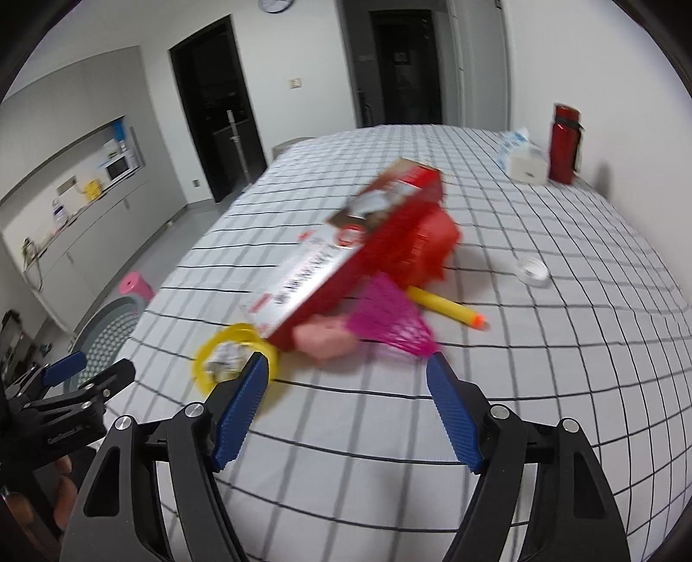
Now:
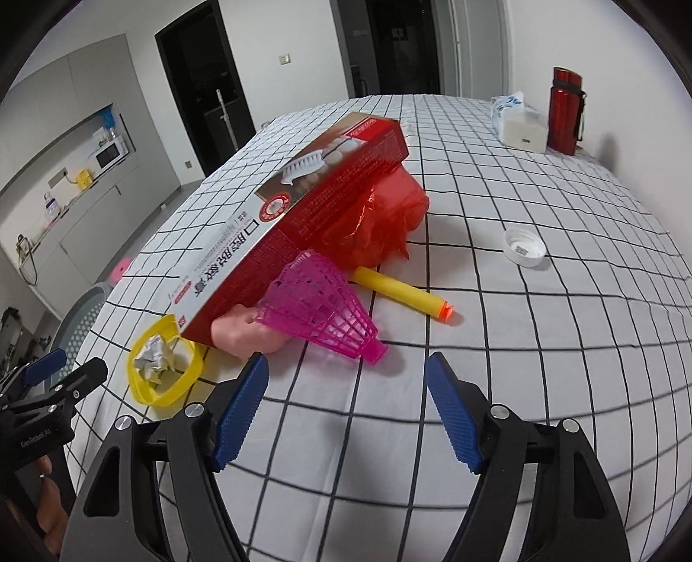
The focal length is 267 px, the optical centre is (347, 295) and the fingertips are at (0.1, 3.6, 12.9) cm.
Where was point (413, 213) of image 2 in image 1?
[450, 244]
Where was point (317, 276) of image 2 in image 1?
[391, 292]
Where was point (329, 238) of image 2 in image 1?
[389, 262]
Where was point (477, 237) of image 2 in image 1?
[494, 263]
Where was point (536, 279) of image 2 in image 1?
[541, 295]
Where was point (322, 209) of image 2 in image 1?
[386, 240]
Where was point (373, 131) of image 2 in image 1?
[424, 179]
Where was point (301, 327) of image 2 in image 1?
[377, 331]
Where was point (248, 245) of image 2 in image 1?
[333, 266]
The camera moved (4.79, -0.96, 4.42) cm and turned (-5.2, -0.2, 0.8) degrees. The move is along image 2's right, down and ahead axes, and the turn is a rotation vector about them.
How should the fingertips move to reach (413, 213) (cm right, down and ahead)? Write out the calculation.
Same point in image 1: (450, 244)
Lens distortion: too large to triangulate
Estimated depth ≈ 18.1 cm
Right of the camera ≈ 4.7 cm
Down from the camera ≈ -5.9 cm
From the fingertips = (right, down, depth) - fingertips = (4.7, -5.9, 18.1) - (0.1, 3.6, 12.9) = (4.6, -9.5, 5.2) cm
Would the fingertips close on that exact spot? no
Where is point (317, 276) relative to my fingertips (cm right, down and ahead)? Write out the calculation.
Same point in image 1: (391, 292)
Lens distortion: small
With the camera's turn undone = (391, 292) rotated by (5.2, 0.2, -0.8) degrees = (392, 267)
Parallax in x = 392 - 317 = 75 px
Pixels from centre = 392 - 347 = 45 px
Depth = (focal length × move right - pixels from centre × move ahead) / parallax = (267 × 4.79 - 45 × 4.42) / 75 = (1278.93 - 198.9) / 75 = 1080.03 / 75 = 14.4 cm
Right of the camera = (x - centre x) × depth / focal length = (317 - 347) × 14.4 / 267 = -1.6 cm
Down from the camera = (y - centre y) × depth / focal length = (276 - 295) × 14.4 / 267 = -1.0 cm
From the fingertips = (right, down, depth) - fingertips = (-1.6, -1.0, 14.4) - (0.1, 3.6, 12.9) = (-1.7, -4.6, 1.5) cm
Would the fingertips close on that exact spot? no
